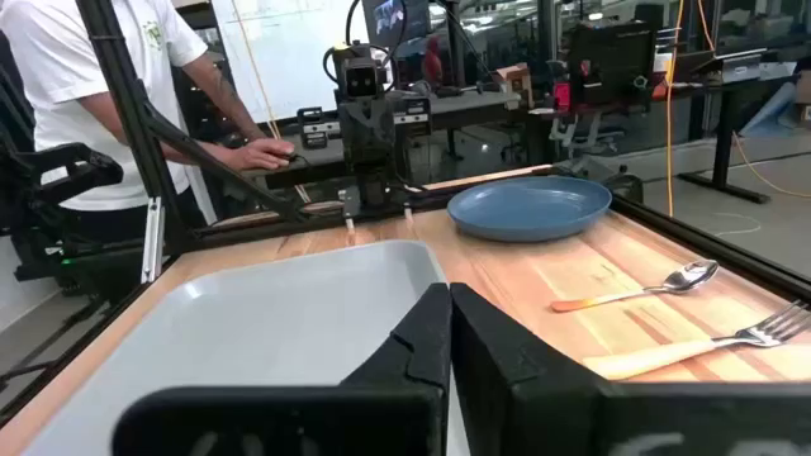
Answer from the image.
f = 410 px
Q: After turning this image 90 degrees to the left, is the spoon seen at (697, 272) in the top or bottom half?
A: top
Q: To get the spoon seen at (697, 272) out of the picture by the longest sideways route, do I slide it left or right?
A: left
